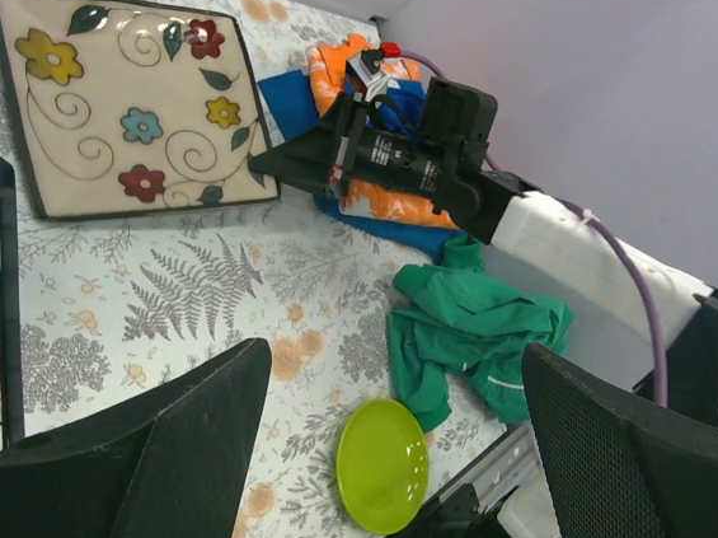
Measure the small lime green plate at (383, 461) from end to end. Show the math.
Real size ≈ 14.9 cm
Edges: (382, 400), (382, 533)
Apparent size = 533 − 400 = 133 px
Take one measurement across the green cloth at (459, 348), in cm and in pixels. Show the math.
Real size ≈ 22.0 cm
Edges: (414, 413), (505, 284)
Apparent size = √((505 − 414)² + (413 − 284)²) = 158 px
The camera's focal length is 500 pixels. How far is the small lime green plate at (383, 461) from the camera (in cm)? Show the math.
Distance from the camera = focal length × real size / apparent size = 500 × 14.9 / 133 = 56.0 cm
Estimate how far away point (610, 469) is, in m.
0.09
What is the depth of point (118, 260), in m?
0.44
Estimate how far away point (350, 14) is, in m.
0.82
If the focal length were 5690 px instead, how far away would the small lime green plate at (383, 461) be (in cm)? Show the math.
Distance from the camera = focal length × real size / apparent size = 5690 × 14.9 / 133 = 637.5 cm
